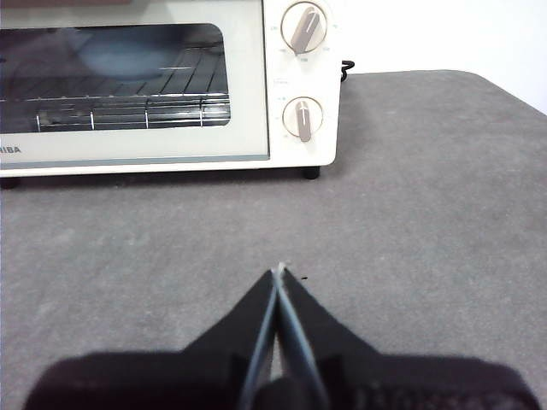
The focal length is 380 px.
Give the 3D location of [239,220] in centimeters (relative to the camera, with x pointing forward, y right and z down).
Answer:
(34.8, -3.7, 1.5)

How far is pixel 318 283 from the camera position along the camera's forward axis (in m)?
0.284

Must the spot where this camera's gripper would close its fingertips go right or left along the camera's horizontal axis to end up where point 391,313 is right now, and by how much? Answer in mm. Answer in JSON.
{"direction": "right", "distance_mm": 75}

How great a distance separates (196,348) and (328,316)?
1.32 inches

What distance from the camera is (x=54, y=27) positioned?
30.0 centimetres

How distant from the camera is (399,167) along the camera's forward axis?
43.0cm

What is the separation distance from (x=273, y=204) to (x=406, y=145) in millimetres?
206

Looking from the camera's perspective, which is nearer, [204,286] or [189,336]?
[189,336]

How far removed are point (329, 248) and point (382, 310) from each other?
0.071m

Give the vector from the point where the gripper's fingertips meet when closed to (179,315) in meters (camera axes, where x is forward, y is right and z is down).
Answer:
(0.126, -0.067, 0.049)

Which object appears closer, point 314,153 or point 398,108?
point 314,153

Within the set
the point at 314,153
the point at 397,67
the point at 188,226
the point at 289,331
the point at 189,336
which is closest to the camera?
the point at 289,331

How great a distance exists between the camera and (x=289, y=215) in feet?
1.166

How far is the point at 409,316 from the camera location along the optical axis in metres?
0.260

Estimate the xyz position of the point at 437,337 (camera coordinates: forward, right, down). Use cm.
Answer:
(24.6, 10.0, 8.5)

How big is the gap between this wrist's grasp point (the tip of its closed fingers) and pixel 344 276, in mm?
167

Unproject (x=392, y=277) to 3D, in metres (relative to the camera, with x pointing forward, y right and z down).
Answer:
(0.290, 0.084, 0.055)

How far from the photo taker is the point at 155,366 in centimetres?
5.5

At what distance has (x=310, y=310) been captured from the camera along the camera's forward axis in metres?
0.098

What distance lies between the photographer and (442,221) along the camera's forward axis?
34.7 centimetres

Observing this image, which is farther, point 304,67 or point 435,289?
point 304,67

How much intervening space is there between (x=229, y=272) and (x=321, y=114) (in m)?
0.164

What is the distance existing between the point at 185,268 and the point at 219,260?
26 mm

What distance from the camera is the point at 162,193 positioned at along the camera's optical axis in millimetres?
386

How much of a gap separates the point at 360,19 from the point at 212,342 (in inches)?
28.09

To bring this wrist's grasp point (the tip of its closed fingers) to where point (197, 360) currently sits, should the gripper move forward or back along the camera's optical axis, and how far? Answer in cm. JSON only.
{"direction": "back", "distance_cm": 7.8}

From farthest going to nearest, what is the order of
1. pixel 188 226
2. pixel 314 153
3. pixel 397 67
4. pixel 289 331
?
pixel 397 67, pixel 314 153, pixel 188 226, pixel 289 331
